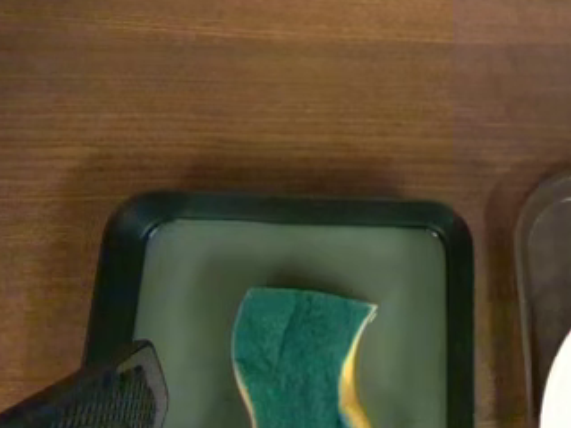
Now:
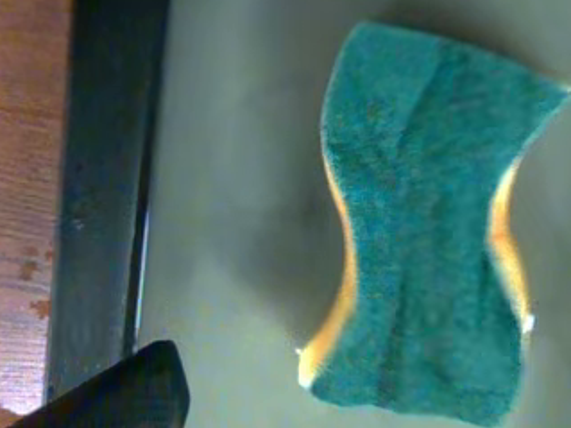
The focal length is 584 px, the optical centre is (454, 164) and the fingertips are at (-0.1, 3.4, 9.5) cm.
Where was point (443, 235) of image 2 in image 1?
[308, 404]
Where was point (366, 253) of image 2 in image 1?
[262, 425]
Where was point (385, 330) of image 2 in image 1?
out of view
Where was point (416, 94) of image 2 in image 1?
[285, 322]
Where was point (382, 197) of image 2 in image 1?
[271, 388]
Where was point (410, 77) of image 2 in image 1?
[281, 313]
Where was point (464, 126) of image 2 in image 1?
[313, 335]
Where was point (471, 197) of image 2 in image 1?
[321, 377]
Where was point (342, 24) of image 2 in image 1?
[242, 291]
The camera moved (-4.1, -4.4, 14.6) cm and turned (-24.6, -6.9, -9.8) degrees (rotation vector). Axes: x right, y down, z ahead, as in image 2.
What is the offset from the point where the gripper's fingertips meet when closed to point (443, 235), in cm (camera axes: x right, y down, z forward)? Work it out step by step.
In image 1: (308, 404)
Lens distortion: small
Without the rotation = (308, 404) rotated by (24.6, 6.9, 9.8) degrees = (374, 120)
Shift in y = 120 − 235 = -115 px
Pixels from centre = 120 − 164 = -44 px
Depth = (focal length × move down − pixels from centre × move ahead) / shift = (584 × (-4.4) − (-44) × 14.6) / (-115) = (-2569.6 − (-642.4)) / (-115) = -1927.2 / (-115) = 16.8 cm
Right of the camera = (x − centre x) × depth / focal length = (443 − 454) × 16.8 / 584 = -0.3 cm
Down from the camera = (y − centre y) × depth / focal length = (235 − 164) × 16.8 / 584 = 2.0 cm
Offset = (right, down, depth) − fingertips = (-0.3, 2.0, 16.8) − (-0.1, 3.4, 9.5) = (-0.2, -1.4, 7.3) cm
If I closed now, would that point be between the fingertips? no
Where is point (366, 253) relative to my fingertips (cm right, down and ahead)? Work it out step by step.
In image 1: (262, 425)
Lens distortion: small
Without the rotation = (262, 425) rotated by (24.6, 6.9, 9.8) degrees = (333, 130)
Shift in y = 130 − 253 = -123 px
Pixels from centre = 130 − 164 = -34 px
Depth = (focal length × move down − pixels from centre × move ahead) / shift = (584 × (-4.4) − (-34) × 14.6) / (-123) = (-2569.6 − (-496.4)) / (-123) = -2073.2 / (-123) = 16.9 cm
Right of the camera = (x − centre x) × depth / focal length = (366 − 454) × 16.9 / 584 = -2.5 cm
Down from the camera = (y − centre y) × depth / focal length = (253 − 164) × 16.9 / 584 = 2.6 cm
Offset = (right, down, depth) − fingertips = (-2.5, 2.6, 16.9) − (-0.1, 3.4, 9.5) = (-2.4, -0.8, 7.4) cm
If I closed now, would that point be between the fingertips? no
